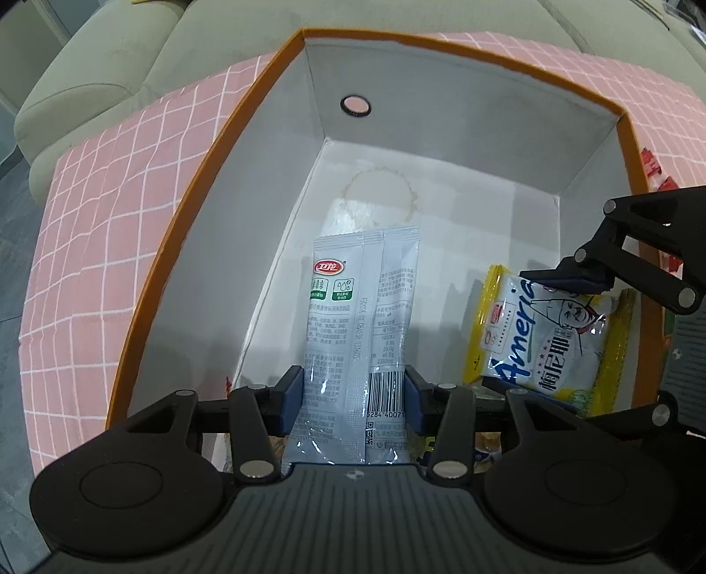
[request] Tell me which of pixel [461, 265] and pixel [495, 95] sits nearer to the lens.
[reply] Pixel [495, 95].
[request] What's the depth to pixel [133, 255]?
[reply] 24.1 cm.
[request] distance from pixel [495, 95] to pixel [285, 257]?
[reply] 18.1 cm.
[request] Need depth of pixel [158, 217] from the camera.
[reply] 24.9 cm.
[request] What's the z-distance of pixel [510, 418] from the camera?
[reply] 8.0 cm.
